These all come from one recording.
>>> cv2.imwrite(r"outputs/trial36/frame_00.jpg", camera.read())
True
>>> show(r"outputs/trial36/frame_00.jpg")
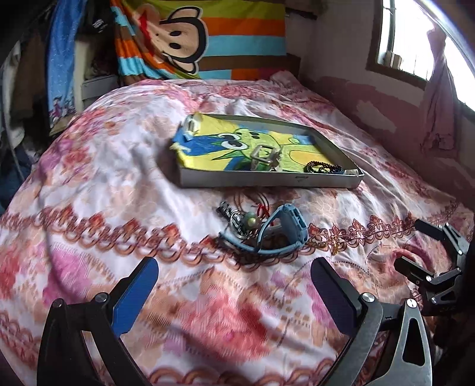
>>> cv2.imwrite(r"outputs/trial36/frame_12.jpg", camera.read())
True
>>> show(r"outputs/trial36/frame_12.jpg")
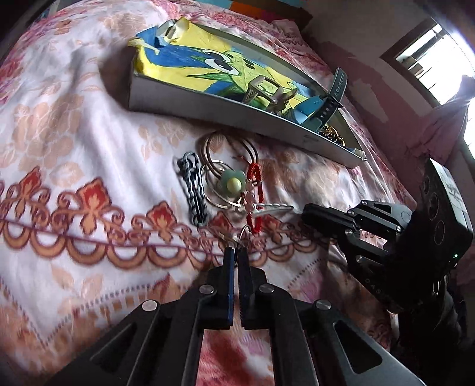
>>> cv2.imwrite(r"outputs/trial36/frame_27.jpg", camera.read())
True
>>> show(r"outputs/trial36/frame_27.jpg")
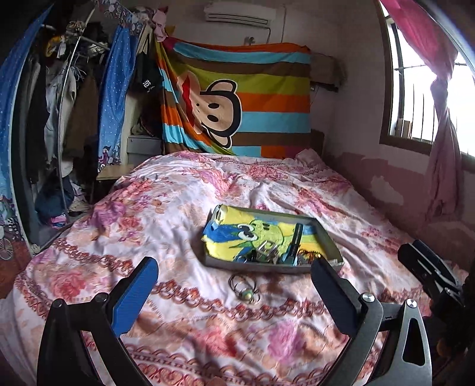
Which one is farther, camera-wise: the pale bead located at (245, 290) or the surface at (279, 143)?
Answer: The surface at (279, 143).
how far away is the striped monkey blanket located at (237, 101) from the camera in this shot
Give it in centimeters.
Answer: 150.8 cm.
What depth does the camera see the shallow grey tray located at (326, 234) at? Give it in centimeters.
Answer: 51.4 cm.
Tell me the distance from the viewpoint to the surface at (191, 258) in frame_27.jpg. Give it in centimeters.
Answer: 37.3 cm.
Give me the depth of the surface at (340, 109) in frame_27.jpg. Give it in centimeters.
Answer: 152.0 cm.
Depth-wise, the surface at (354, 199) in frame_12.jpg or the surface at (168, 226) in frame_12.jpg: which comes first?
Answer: The surface at (168, 226) in frame_12.jpg.
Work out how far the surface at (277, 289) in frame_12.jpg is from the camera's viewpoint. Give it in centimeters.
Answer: 7.7 cm.
